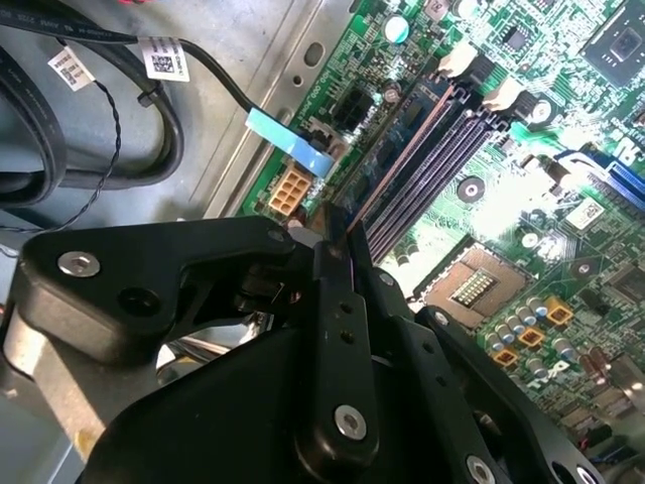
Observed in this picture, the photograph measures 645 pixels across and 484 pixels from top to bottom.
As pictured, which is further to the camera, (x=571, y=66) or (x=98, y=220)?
(x=98, y=220)

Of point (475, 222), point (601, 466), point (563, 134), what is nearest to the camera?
point (563, 134)

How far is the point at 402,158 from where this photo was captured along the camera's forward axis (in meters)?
0.16

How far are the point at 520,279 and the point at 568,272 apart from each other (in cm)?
2.5

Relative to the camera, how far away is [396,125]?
15.2 centimetres

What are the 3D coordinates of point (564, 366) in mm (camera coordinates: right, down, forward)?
(140, 72, 227)

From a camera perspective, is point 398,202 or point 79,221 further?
point 79,221

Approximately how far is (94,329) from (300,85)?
125mm

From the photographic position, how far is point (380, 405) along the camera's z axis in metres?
0.08

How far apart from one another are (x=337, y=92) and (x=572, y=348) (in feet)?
0.59

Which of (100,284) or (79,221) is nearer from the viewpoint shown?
(100,284)

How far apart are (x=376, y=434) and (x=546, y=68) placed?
0.15 metres

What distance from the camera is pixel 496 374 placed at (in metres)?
0.10

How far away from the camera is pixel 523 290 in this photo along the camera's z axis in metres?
0.20

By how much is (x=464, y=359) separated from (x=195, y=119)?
0.463 ft

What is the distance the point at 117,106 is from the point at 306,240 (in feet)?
0.35

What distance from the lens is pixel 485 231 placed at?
0.18m

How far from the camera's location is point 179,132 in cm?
16.8

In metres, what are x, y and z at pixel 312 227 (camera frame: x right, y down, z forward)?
(-0.003, -0.006, 0.159)

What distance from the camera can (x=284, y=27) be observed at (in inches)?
6.02

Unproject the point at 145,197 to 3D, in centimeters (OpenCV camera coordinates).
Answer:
(-8.4, -2.1, 19.0)

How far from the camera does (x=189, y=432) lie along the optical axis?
5.8cm

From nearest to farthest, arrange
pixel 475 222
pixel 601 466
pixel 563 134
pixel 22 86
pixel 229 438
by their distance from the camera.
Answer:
pixel 229 438 → pixel 22 86 → pixel 563 134 → pixel 475 222 → pixel 601 466
